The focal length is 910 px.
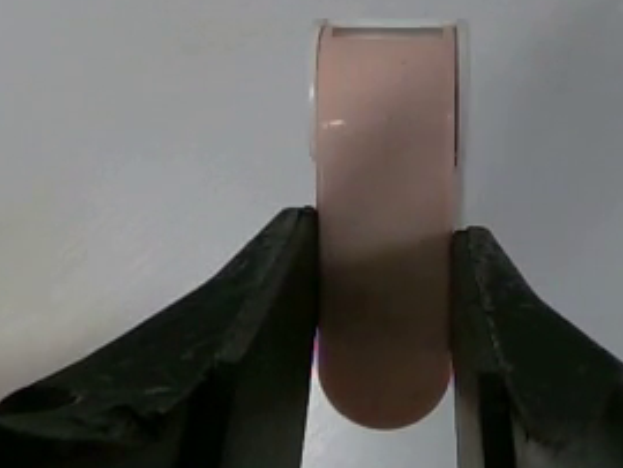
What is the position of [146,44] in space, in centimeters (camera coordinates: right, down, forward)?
(-7.9, -9.2, 44.2)

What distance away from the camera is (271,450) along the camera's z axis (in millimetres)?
108

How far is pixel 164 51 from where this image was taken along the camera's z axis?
1.446 ft

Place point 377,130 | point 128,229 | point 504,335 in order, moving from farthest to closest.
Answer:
point 128,229, point 377,130, point 504,335

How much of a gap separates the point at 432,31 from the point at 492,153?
0.965ft

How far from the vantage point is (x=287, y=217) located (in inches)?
5.66

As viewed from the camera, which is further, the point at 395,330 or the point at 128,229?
the point at 128,229

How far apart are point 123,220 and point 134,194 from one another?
13 millimetres

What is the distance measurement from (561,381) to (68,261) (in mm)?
379

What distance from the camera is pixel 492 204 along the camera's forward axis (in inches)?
16.65

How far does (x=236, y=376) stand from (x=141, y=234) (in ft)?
1.16

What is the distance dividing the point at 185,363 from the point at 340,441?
34.1cm

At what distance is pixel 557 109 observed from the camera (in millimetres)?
423

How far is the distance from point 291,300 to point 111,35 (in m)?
0.35

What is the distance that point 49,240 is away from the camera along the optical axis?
17.25 inches

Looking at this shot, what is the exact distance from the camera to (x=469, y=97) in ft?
1.40

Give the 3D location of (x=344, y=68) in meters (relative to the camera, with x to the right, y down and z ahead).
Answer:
(0.005, -0.026, 0.140)

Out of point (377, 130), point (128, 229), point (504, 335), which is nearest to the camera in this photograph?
point (504, 335)

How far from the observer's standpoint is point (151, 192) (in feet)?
1.43

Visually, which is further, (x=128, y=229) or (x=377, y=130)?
(x=128, y=229)

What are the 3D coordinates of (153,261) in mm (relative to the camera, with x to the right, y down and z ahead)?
(-72, 12, 434)

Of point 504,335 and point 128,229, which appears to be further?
point 128,229

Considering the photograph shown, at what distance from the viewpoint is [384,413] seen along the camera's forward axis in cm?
14.8
